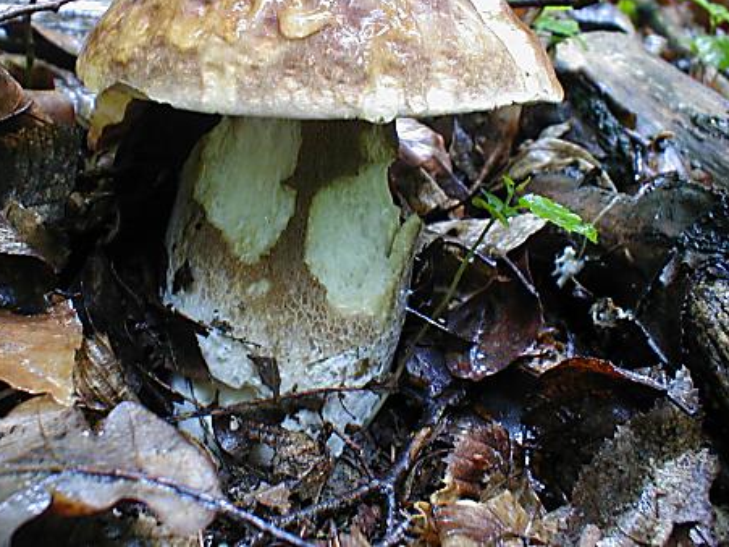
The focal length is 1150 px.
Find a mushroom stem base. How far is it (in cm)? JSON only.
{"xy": [293, 256], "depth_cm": 30.7}
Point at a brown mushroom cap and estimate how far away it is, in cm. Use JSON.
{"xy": [316, 25], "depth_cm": 26.0}
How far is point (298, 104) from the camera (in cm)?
25.4
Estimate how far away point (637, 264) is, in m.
0.346
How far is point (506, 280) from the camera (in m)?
0.344
